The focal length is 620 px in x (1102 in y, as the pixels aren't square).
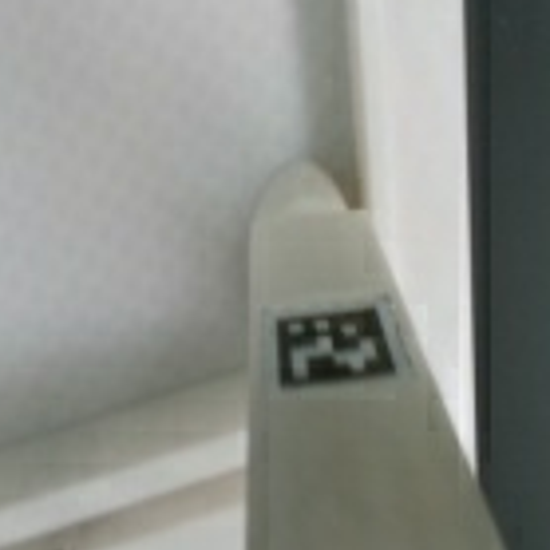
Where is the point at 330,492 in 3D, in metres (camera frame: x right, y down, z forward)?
(0.008, 0.017, 0.088)

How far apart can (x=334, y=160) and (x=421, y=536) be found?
12.4 cm

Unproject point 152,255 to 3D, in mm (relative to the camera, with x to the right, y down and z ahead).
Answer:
(-39, -3, 200)

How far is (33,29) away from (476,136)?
0.446ft

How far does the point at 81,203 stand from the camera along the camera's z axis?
0.642ft

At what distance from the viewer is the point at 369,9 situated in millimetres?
163

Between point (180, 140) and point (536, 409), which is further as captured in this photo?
point (536, 409)

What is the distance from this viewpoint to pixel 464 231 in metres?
0.176

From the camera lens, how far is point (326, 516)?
0.084 meters

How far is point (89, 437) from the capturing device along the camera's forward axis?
20.1cm

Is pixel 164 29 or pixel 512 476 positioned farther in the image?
pixel 512 476

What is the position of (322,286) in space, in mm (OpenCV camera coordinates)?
(11, 2, 142)

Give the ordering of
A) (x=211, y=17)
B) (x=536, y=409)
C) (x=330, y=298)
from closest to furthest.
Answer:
(x=330, y=298), (x=211, y=17), (x=536, y=409)

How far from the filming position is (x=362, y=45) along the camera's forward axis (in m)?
0.165

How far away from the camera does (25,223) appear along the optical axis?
196mm

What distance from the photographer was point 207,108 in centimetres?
19.2

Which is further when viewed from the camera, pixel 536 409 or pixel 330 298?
pixel 536 409

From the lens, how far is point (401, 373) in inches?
4.34

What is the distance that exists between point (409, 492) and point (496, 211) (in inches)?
5.23

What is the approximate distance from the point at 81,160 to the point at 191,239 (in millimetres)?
35

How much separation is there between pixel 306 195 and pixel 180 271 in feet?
0.146

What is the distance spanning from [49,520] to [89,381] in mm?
28

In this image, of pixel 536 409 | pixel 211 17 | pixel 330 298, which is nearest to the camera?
pixel 330 298
